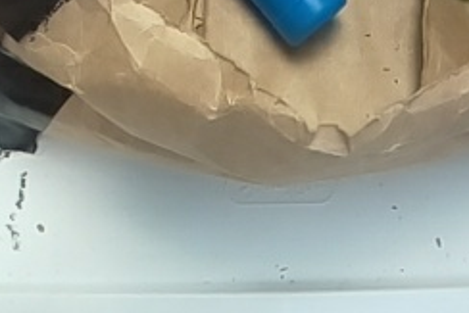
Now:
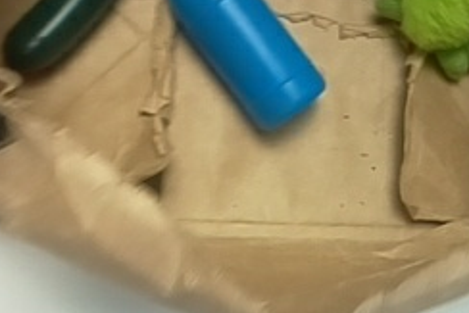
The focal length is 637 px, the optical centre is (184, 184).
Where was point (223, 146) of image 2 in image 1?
[254, 65]
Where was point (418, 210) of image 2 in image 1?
hidden
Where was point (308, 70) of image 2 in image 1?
out of view
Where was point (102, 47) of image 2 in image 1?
out of view
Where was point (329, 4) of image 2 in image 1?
out of view
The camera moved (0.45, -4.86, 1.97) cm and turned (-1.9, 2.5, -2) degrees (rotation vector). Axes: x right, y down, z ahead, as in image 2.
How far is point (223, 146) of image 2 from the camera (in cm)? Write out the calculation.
In image 1: (254, 65)
Lens distortion: small
Corrected for the turn = (254, 65) rotated by (1.9, -2.5, 2) degrees = (231, 46)
Parallax in y = 46 − 146 = -100 px
Pixels from centre = 46 − 184 = -138 px
Depth = (focal length × move down − pixels from centre × move ahead) / parallax = (637 × (-4.86) − (-138) × 1.97) / (-100) = (-3095.82 − (-271.86)) / (-100) = -2823.96 / (-100) = 28.2 cm
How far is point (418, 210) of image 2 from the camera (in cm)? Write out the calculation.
In image 1: hidden, so can't triangulate
Depth ≈ 26.6 cm
